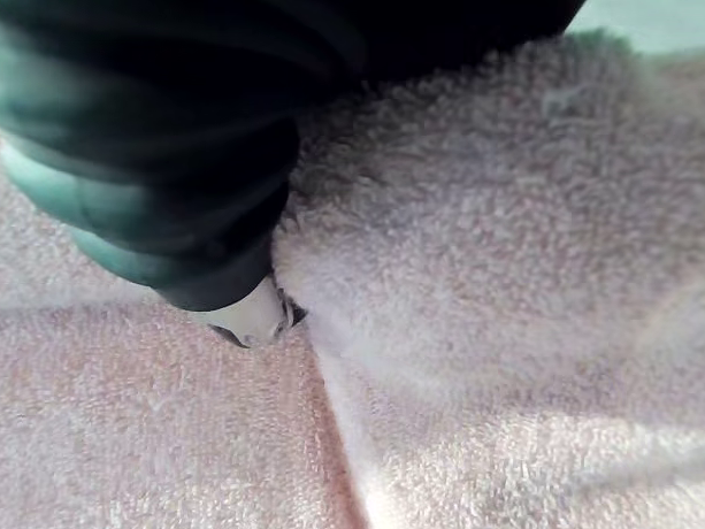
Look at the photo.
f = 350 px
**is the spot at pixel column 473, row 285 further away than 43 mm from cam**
Yes

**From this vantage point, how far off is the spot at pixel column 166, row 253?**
About 7.0 cm from the camera.

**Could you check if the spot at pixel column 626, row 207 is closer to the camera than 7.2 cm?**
No

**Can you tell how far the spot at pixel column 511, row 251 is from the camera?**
I'd estimate 9.8 cm.

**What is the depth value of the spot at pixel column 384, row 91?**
Somewhere near 8.5 cm.

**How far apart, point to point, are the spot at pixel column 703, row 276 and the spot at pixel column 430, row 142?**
About 9.2 cm apart.

